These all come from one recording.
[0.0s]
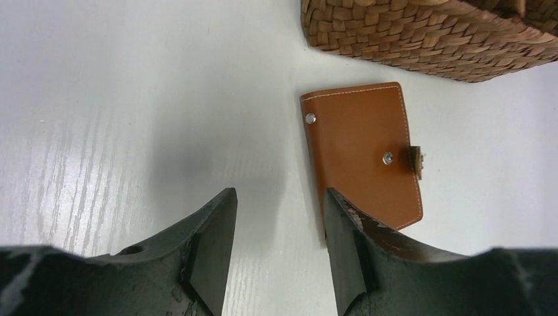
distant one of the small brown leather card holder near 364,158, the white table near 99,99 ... The small brown leather card holder
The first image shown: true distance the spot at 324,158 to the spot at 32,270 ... 15.6 centimetres
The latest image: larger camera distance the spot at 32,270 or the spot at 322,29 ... The spot at 322,29
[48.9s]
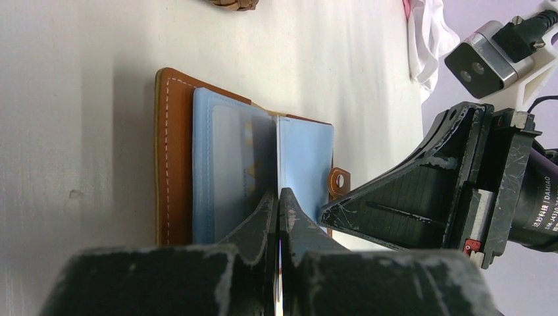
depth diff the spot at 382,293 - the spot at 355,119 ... -25.3 centimetres
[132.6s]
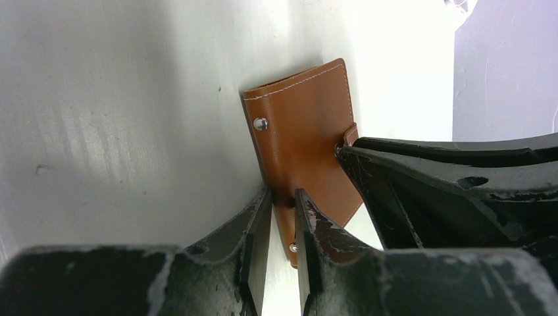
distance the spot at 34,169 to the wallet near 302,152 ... 10.9 centimetres
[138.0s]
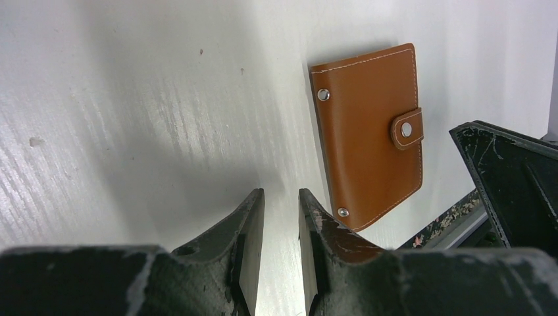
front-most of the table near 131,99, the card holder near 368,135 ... The table
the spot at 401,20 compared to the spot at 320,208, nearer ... The spot at 320,208
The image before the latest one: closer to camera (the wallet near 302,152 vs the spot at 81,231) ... The spot at 81,231
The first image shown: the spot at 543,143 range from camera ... 30.6 centimetres
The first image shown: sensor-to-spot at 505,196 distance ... 27.6 centimetres
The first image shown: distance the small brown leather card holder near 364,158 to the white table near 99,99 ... 15.6 centimetres
